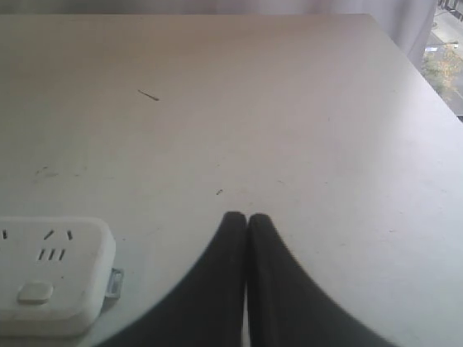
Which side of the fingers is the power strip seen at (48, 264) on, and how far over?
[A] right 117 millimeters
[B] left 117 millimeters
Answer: [B] left 117 millimeters
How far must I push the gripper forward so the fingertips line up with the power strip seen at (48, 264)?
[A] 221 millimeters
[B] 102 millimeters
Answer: [B] 102 millimeters
